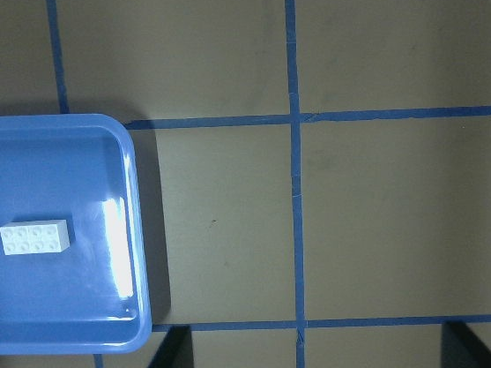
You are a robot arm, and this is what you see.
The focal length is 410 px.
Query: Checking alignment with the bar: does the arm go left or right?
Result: left
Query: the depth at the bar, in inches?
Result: 17.4
